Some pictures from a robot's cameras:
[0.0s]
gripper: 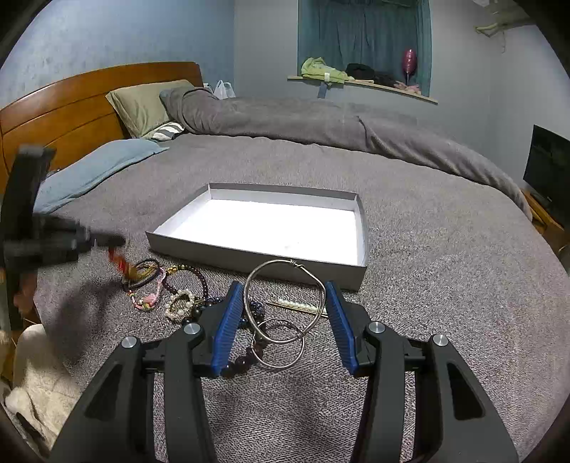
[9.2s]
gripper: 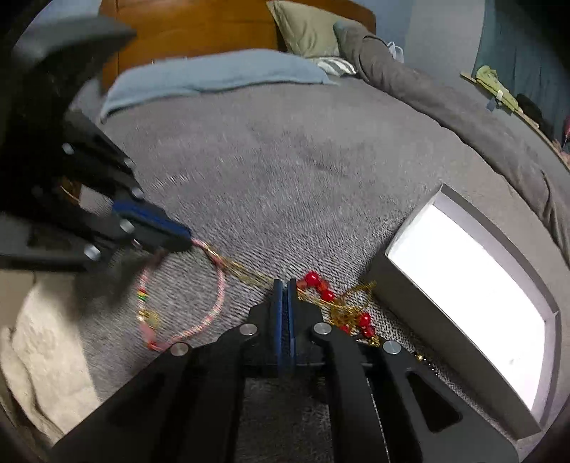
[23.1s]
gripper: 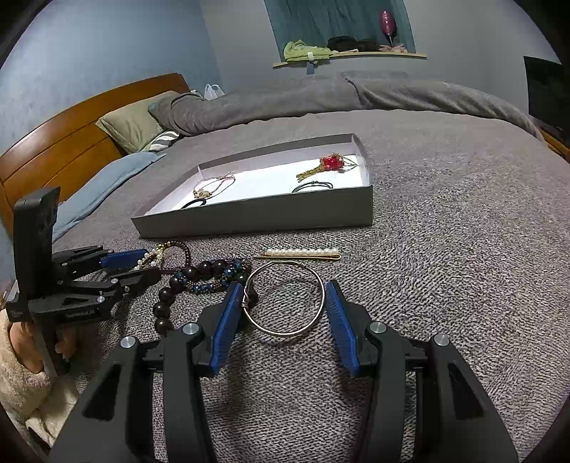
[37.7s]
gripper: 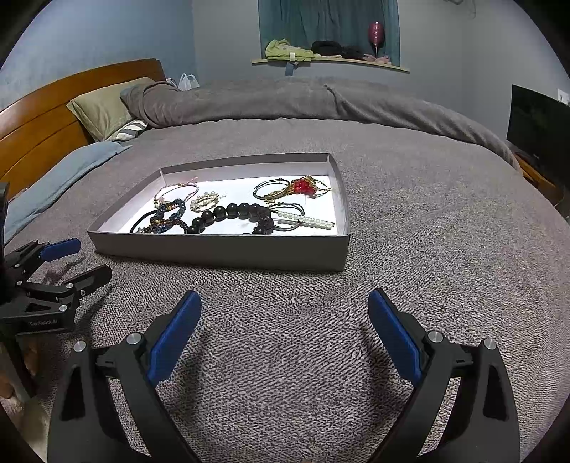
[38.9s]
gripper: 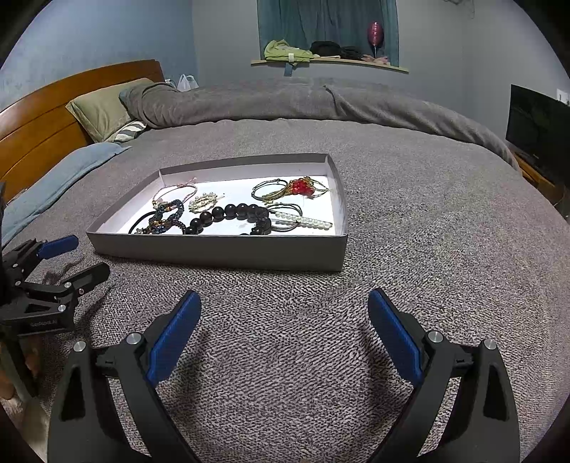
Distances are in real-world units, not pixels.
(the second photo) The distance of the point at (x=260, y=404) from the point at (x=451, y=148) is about 25.3 inches.
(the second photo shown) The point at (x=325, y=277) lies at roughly 5.8 inches from the camera.
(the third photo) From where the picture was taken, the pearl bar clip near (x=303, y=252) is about 6.4 inches away.
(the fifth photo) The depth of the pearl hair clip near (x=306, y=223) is 8.7 inches.
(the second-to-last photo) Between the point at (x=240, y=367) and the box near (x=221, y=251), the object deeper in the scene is the box near (x=221, y=251).
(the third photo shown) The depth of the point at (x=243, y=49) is 68.7 inches.
